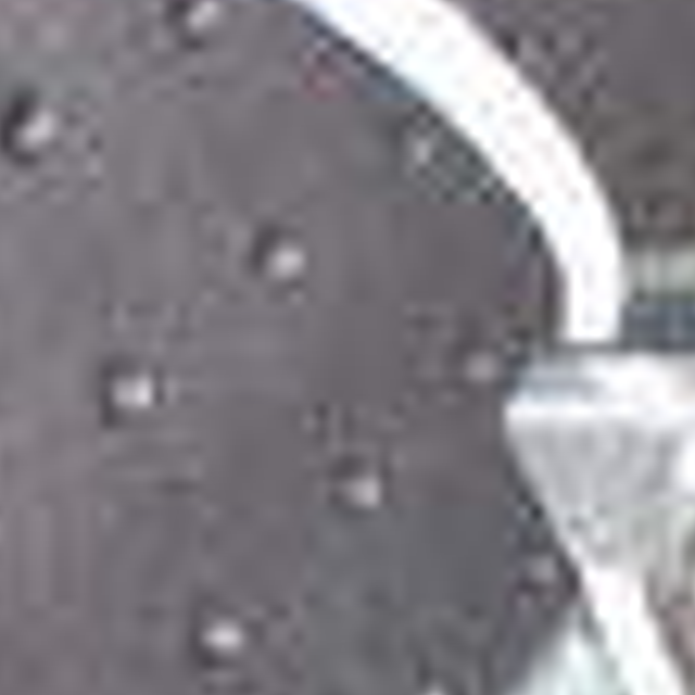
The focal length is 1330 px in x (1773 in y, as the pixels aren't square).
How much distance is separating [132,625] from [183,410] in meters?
0.019

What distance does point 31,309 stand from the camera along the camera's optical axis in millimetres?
139

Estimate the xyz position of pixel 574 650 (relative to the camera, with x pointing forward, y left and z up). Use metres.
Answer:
(0.191, -0.034, -0.033)

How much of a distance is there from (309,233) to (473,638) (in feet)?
0.162

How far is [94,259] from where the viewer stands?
14.4 cm

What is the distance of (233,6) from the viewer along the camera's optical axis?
15.7 centimetres

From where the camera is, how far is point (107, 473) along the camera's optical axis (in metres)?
0.145

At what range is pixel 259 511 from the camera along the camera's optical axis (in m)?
0.158

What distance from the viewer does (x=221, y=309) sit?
15.5cm

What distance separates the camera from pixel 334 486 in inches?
6.64

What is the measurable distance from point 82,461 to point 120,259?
0.018 m

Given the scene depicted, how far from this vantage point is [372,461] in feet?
0.557

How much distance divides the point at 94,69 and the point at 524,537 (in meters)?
0.081

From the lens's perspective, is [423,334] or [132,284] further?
[423,334]

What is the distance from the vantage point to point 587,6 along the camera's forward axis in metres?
0.200

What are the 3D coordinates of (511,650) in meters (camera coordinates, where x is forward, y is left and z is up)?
(0.186, -0.023, -0.032)

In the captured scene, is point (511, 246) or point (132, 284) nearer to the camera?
point (132, 284)

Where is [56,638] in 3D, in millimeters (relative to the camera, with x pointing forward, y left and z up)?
(140, 31, -24)

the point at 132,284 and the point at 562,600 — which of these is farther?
the point at 562,600

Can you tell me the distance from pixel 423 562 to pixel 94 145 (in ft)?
0.203

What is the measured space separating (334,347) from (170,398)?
25 millimetres
